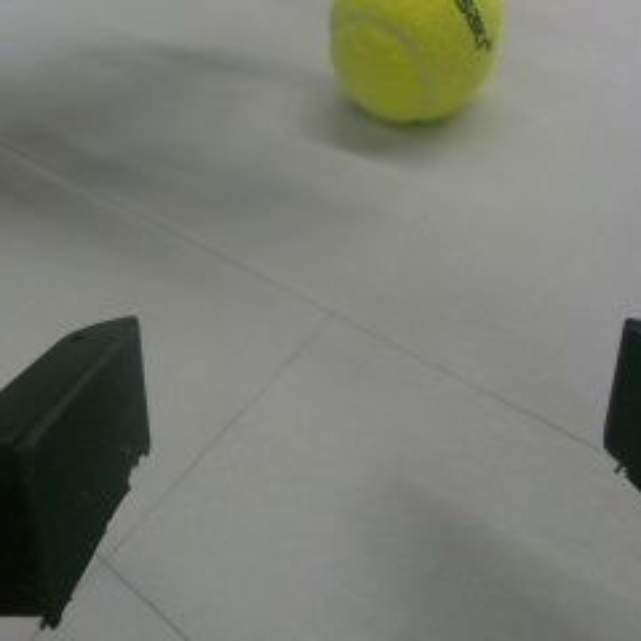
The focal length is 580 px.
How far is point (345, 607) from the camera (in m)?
0.128
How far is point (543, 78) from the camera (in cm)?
26.4
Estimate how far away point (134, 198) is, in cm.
22.8
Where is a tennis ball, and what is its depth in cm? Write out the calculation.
Location: (412, 46)
Opposite edges: (332, 61), (492, 61)
Span in the image = 492 - 332 = 160 px
Physical span ≈ 6.0 cm
Distance = focal length × physical span / span in the image = 580 × 6.0 / 160 = 21.8 cm
